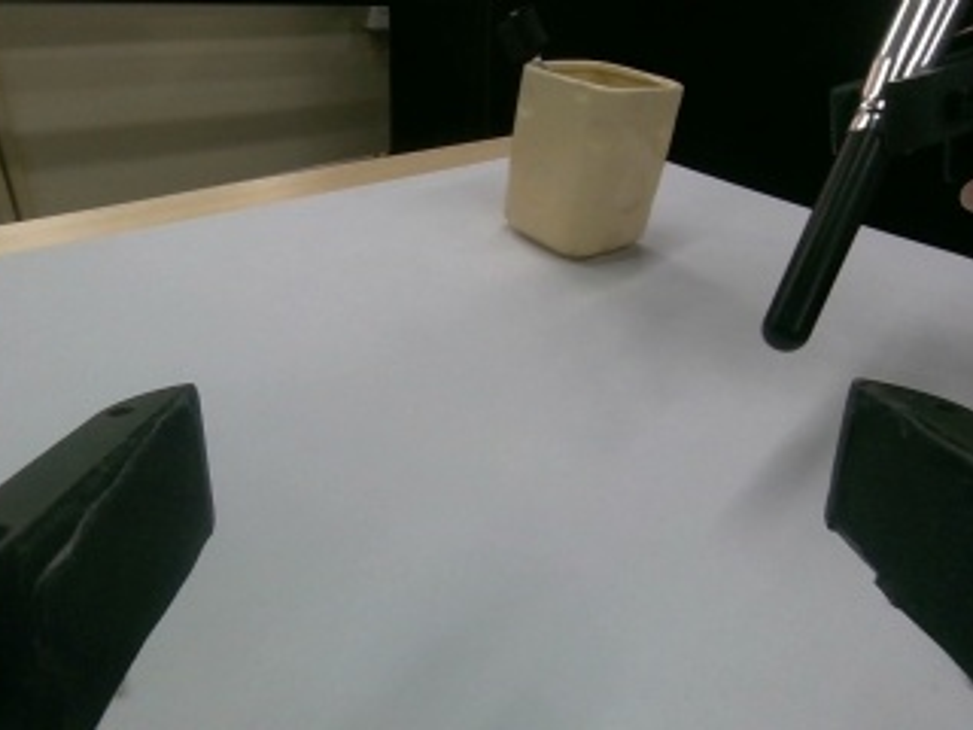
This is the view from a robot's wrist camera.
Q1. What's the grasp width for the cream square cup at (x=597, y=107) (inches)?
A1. Approximately 3.8in

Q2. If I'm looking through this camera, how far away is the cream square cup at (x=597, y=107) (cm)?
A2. Approximately 37.7cm

